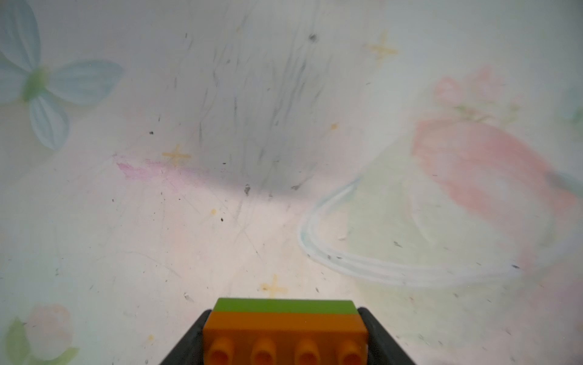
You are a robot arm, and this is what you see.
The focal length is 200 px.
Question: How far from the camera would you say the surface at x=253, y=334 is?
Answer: About 0.075 metres from the camera.

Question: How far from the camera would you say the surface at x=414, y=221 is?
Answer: About 0.188 metres from the camera.

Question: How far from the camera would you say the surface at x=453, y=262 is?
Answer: About 0.191 metres from the camera.

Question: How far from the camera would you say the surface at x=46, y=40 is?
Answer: About 0.171 metres from the camera.

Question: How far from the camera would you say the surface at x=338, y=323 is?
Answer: About 0.078 metres from the camera.

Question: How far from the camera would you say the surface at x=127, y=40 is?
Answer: About 0.174 metres from the camera.

